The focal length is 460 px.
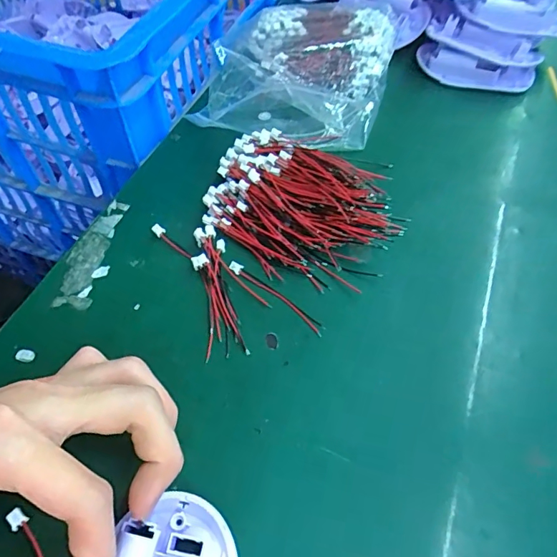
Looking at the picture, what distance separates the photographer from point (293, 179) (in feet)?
0.987

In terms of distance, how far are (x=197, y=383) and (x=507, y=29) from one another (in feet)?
1.189

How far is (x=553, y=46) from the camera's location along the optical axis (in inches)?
15.53

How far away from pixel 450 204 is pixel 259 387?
180 millimetres

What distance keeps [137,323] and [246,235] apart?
8.5cm

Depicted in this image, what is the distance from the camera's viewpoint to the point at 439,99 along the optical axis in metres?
0.370

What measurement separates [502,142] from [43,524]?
0.360 m

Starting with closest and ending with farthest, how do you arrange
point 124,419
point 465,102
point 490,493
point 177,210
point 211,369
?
point 124,419 → point 490,493 → point 211,369 → point 177,210 → point 465,102

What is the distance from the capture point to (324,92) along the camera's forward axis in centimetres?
34.6

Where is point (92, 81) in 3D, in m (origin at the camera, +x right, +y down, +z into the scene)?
(-0.122, -0.129, 0.301)

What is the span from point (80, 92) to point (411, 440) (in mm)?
302

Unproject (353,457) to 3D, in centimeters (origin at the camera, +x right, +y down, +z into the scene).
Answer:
(3.6, 8.6, 21.8)

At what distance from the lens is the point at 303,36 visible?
0.370m

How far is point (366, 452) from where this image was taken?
0.219 meters

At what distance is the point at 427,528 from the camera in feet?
0.647

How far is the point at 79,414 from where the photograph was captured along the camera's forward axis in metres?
0.180

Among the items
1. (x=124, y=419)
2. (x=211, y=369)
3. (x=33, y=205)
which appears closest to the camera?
(x=124, y=419)

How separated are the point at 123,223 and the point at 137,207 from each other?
0.62 inches

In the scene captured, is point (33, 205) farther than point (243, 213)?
Yes

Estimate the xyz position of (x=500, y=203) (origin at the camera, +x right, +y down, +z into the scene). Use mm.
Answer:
(146, -49, 302)

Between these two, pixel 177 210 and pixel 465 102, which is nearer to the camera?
pixel 177 210

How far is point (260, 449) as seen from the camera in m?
0.222

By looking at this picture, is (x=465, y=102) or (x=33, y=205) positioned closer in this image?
(x=465, y=102)
